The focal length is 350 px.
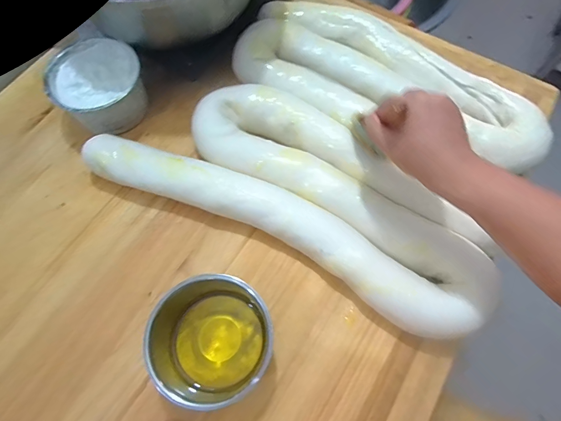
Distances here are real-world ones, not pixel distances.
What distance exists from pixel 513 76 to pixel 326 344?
53.5 cm

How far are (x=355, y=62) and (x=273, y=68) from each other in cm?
12.9

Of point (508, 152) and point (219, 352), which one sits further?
point (508, 152)

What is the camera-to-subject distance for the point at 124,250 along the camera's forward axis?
47.2 cm

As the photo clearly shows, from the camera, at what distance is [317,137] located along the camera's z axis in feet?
1.617

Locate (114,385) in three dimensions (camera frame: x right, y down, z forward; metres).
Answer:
(-0.205, 0.216, 0.431)

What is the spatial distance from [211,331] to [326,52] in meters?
0.451

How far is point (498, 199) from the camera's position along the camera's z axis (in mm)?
313

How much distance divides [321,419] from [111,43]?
593 mm

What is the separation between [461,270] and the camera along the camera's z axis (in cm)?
41.8

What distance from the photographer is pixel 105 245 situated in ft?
1.540

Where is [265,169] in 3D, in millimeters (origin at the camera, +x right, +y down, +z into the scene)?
(-21, -57, 482)

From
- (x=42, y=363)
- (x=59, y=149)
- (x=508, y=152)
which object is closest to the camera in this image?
(x=42, y=363)

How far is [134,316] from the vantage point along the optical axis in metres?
0.453

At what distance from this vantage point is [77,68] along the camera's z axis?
52.0 centimetres

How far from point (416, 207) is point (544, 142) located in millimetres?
201

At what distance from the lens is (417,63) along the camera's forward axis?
1.769 feet

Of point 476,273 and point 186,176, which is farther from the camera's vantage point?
point 186,176

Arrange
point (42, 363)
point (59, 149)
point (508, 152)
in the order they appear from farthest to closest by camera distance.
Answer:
point (59, 149) > point (508, 152) > point (42, 363)

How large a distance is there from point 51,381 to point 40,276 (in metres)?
0.130

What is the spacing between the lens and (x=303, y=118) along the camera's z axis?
501mm

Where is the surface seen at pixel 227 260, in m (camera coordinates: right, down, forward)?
(-0.073, 0.068, 0.479)
